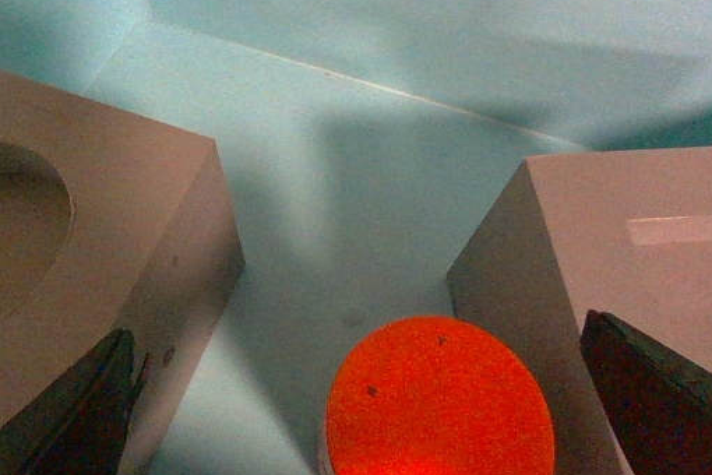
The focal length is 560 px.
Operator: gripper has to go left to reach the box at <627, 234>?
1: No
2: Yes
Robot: 1
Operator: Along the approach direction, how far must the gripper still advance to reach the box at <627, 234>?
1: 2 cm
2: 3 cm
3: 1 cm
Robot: 2
